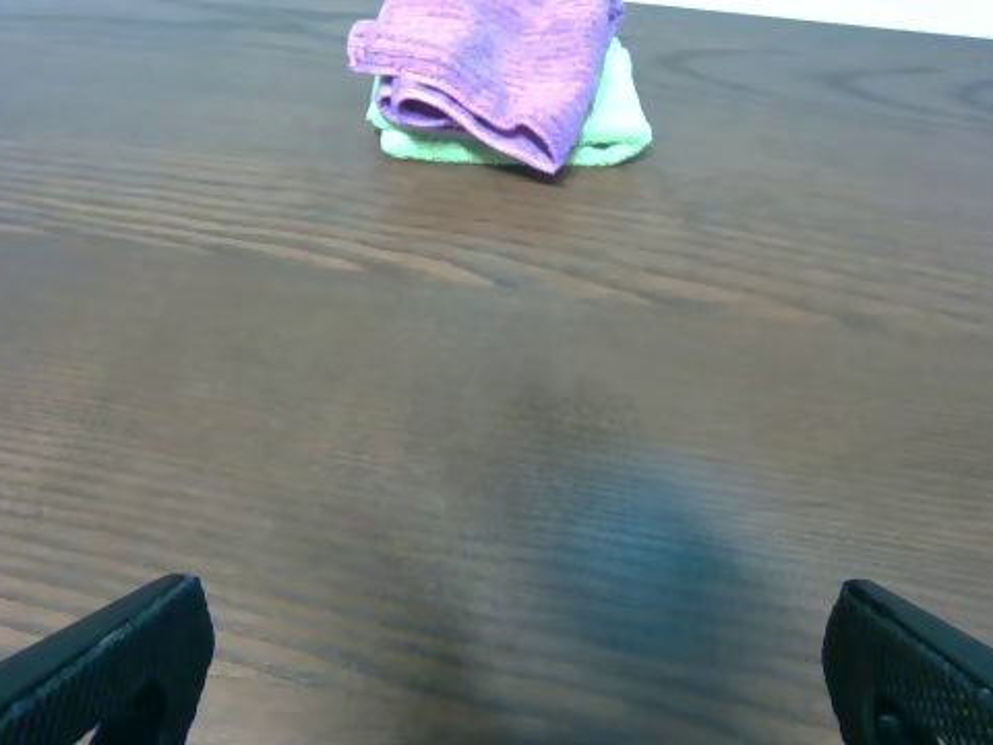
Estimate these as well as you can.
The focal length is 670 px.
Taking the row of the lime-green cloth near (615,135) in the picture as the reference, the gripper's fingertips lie below it.
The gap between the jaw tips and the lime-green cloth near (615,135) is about 12.7 in.
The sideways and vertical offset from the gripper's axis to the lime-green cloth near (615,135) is 2.2 in to the right and 1.1 in up.
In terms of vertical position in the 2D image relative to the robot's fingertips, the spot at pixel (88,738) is further down.
